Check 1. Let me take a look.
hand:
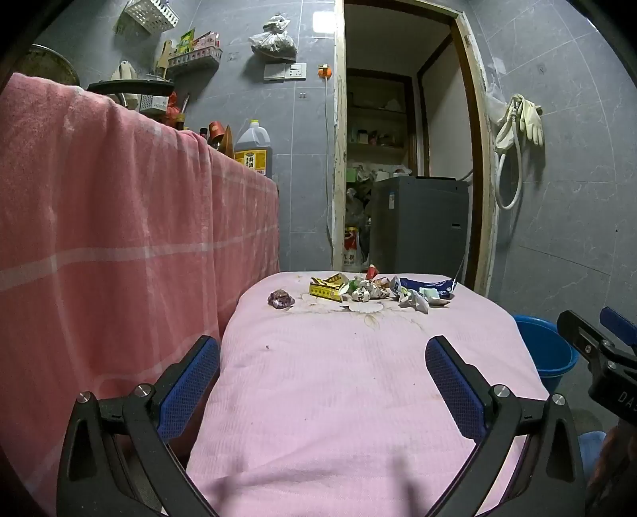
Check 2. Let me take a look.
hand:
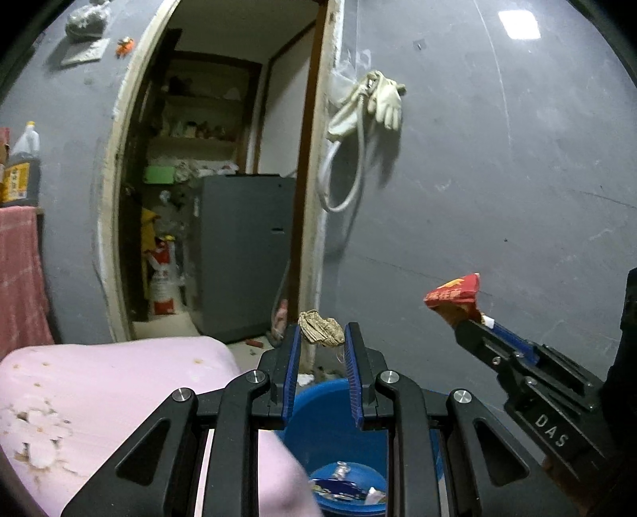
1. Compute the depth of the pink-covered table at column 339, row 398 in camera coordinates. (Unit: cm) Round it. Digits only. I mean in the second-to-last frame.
19
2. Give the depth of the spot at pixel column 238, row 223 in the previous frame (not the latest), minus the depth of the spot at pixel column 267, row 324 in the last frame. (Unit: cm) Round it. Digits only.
-89
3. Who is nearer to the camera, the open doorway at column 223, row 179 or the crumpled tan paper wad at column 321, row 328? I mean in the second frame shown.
crumpled tan paper wad
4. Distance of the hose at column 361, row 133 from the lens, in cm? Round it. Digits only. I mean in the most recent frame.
71
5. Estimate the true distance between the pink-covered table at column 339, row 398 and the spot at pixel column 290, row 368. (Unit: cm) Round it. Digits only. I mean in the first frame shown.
6
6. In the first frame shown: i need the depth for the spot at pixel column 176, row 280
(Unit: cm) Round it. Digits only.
22
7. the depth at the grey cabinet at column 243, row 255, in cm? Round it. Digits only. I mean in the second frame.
113
